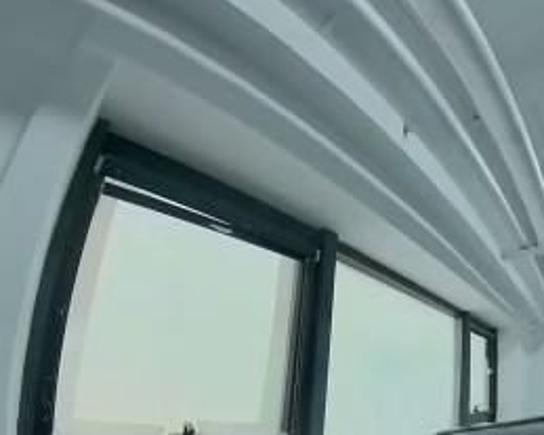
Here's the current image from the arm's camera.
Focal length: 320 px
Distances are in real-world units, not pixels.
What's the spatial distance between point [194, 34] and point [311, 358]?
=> Just about 105.9 centimeters.
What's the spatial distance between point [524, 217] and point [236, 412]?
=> Just about 159.6 centimeters.
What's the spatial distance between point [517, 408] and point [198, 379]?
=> Just about 297.5 centimeters.
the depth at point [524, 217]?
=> Depth: 132.9 centimeters.
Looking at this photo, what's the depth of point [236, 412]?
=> Approximately 91.0 centimeters.
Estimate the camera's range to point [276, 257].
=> 121.5 centimeters.
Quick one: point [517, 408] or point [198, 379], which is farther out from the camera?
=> Point [517, 408] is further away.
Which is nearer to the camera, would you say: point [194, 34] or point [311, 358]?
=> Point [194, 34], by the look of it.
